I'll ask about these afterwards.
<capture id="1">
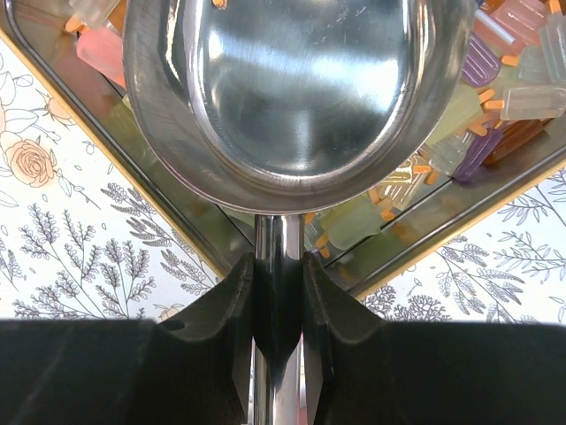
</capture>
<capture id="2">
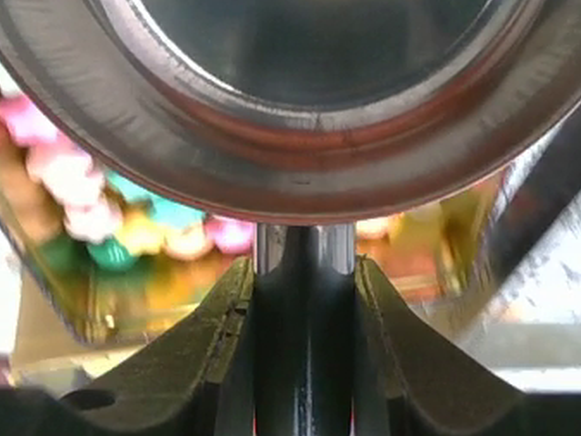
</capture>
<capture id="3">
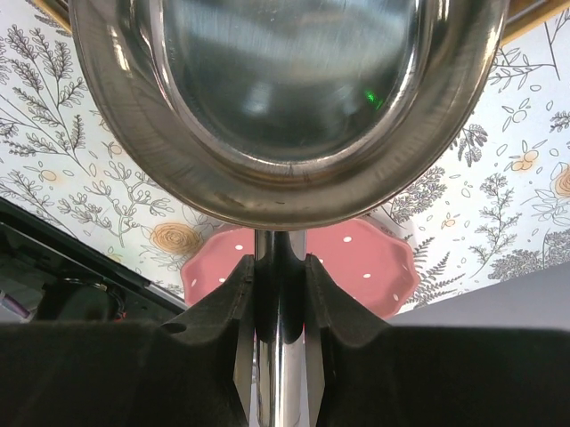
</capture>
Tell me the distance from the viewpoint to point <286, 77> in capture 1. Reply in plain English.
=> Seen from the camera, point <286, 77> in capture 1 lies at a depth of 11.5cm.
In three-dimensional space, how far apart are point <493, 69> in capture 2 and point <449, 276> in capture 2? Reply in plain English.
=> The estimated distance from point <449, 276> in capture 2 to point <493, 69> in capture 2 is 20.1cm.
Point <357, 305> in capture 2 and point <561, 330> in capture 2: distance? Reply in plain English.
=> Straight-line distance, point <357, 305> in capture 2 to point <561, 330> in capture 2: 30.9cm.
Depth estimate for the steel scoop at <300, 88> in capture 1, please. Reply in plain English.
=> Looking through the camera, the steel scoop at <300, 88> in capture 1 is about 11.6cm away.
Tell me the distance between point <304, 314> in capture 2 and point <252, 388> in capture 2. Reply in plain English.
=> The straight-line distance between point <304, 314> in capture 2 and point <252, 388> in capture 2 is 3.9cm.
